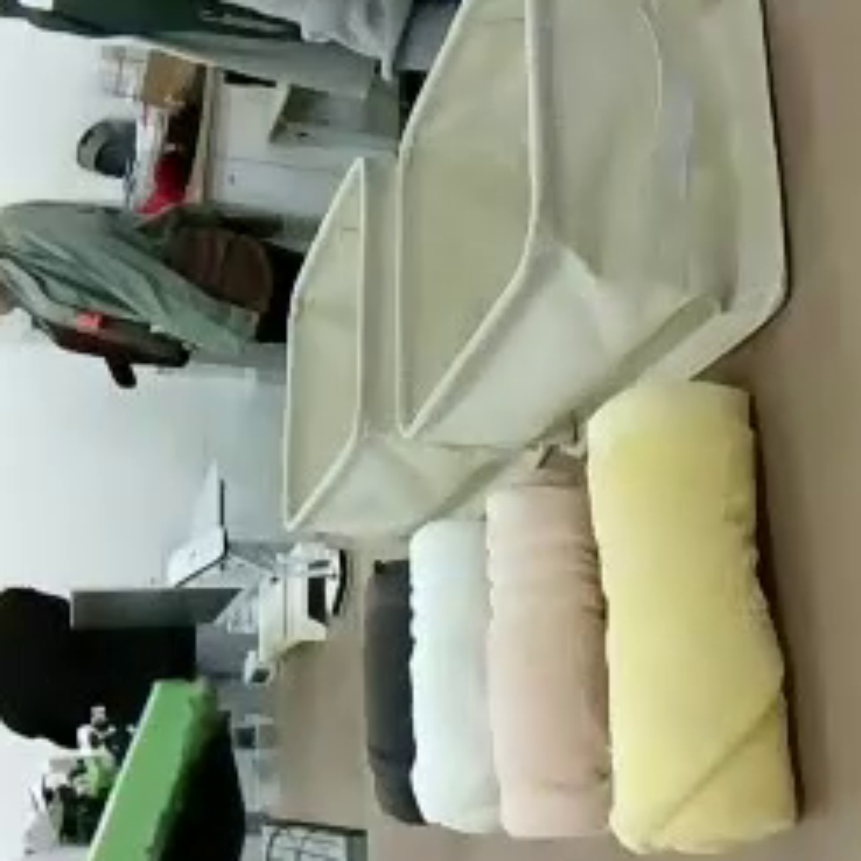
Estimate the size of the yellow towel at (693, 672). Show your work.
Actual size ≈ 21.0 cm
Opposite edges: (676, 387), (705, 851)
Size in the image = √((705 - 676)² + (851 - 387)²) = 465 px
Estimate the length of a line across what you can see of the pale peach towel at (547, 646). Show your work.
Actual size ≈ 20.7 cm
Opposite edges: (547, 474), (547, 834)
Size in the image = 834 - 474 = 360 px
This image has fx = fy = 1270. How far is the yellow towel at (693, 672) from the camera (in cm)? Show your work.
Depth = focal length × actual size / size in the image = 1270 × 21.0 / 465 = 57.4 cm
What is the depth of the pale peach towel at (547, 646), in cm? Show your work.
Depth = focal length × actual size / size in the image = 1270 × 20.7 / 360 = 73.0 cm
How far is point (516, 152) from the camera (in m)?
0.840
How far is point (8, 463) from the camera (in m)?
4.772
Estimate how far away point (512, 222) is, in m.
0.840
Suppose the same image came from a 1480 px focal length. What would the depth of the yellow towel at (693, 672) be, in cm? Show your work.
Depth = focal length × actual size / size in the image = 1480 × 21.0 / 465 = 66.8 cm
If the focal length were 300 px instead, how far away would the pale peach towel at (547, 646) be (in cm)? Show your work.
Depth = focal length × actual size / size in the image = 300 × 20.7 / 360 = 17.2 cm
